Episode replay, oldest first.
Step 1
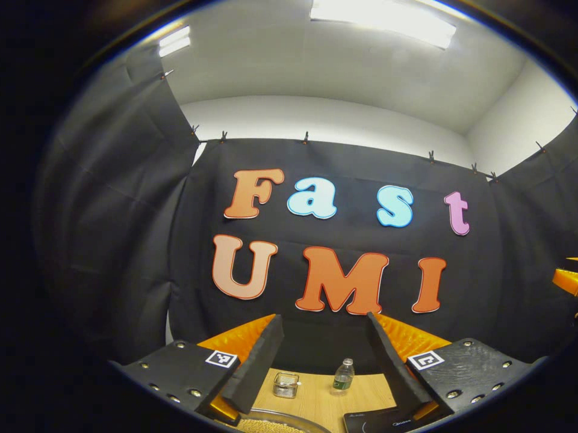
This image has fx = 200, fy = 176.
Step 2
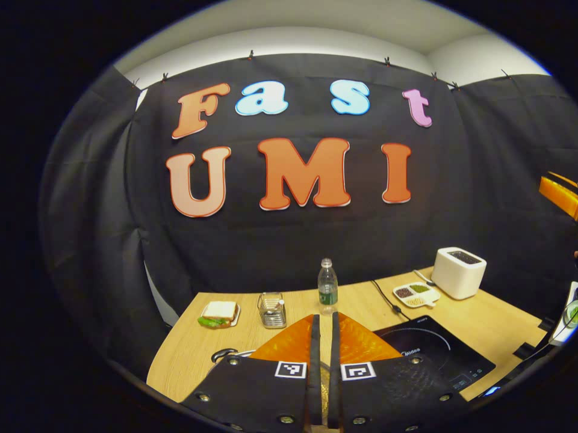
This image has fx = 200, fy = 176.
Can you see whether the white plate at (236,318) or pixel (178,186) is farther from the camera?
Pixel (178,186)

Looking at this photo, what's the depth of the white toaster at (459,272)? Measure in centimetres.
40.0 cm

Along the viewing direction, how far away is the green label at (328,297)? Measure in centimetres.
50.7 cm

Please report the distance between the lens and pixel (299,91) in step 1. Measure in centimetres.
173.6 cm

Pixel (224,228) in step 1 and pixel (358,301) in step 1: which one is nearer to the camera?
Pixel (358,301) in step 1

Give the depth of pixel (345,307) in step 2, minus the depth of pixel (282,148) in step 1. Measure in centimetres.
-51.4 cm

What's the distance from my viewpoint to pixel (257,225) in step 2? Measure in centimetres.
72.9 cm

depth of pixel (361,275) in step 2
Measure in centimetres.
75.9 cm

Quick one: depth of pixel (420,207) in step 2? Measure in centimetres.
70.9 cm

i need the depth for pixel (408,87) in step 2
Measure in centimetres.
62.5 cm

